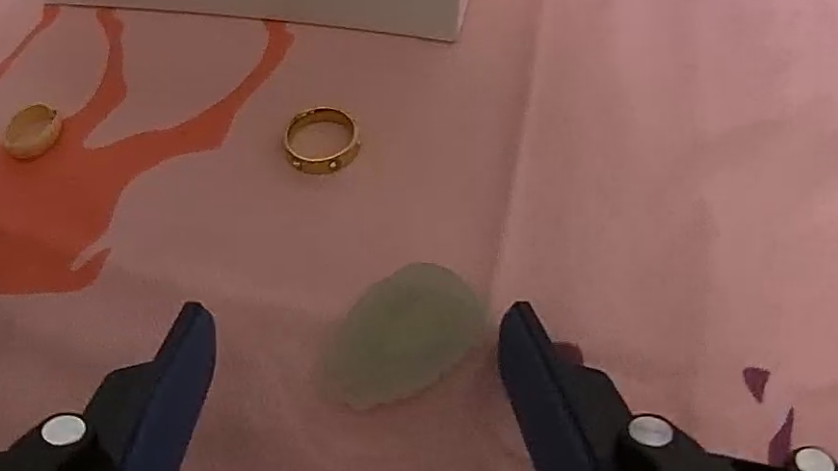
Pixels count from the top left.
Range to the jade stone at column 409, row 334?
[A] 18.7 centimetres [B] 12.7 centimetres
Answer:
B
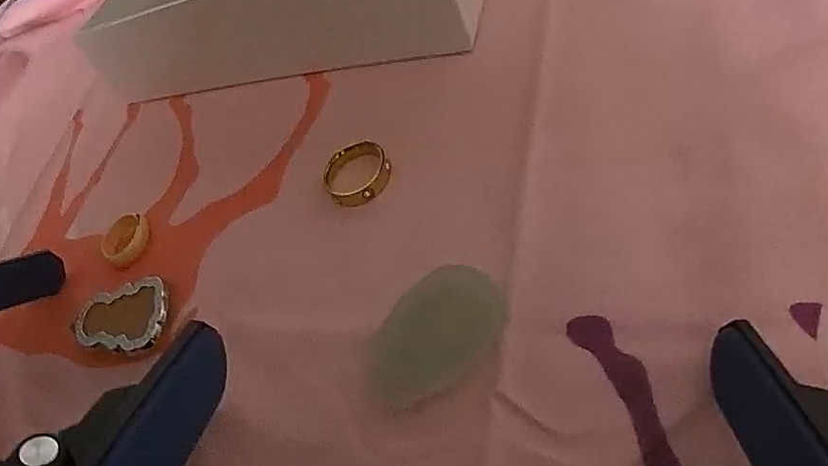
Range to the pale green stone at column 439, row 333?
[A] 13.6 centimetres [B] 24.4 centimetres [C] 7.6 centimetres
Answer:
A
